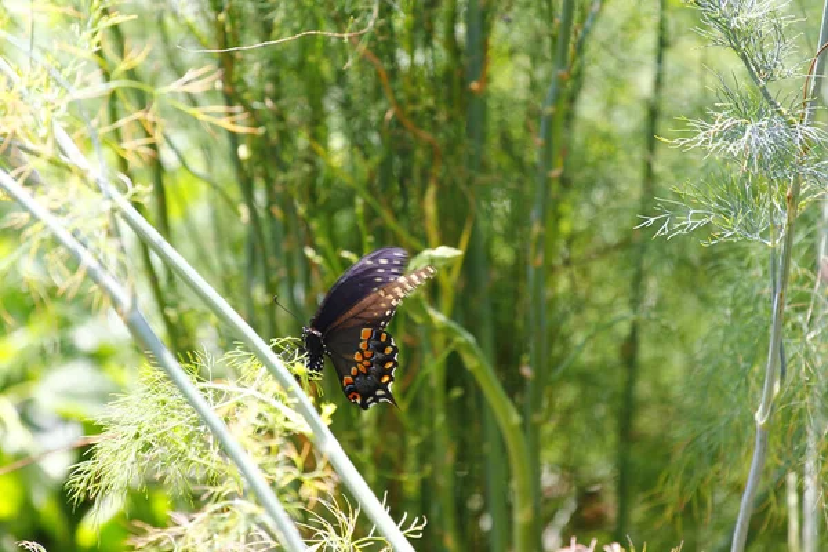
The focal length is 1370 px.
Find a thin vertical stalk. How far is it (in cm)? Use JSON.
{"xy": [253, 342], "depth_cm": 47.2}
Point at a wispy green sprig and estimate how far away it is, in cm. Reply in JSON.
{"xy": [192, 450], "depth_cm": 51.9}
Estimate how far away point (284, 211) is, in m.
0.78
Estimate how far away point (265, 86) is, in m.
0.76
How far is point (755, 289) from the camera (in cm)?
72.6
